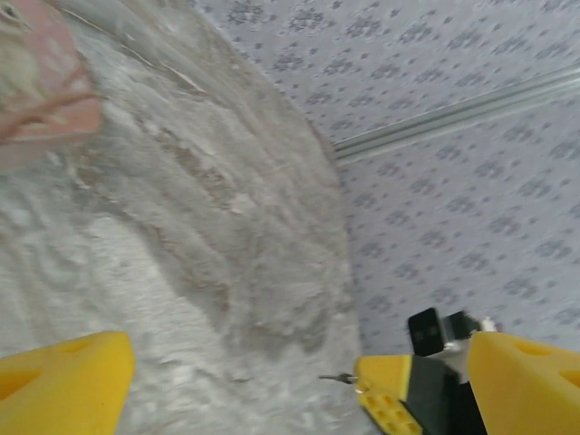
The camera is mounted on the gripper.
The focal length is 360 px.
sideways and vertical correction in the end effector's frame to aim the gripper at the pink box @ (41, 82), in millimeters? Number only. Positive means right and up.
(-121, 58)
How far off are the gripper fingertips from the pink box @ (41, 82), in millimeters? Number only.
172
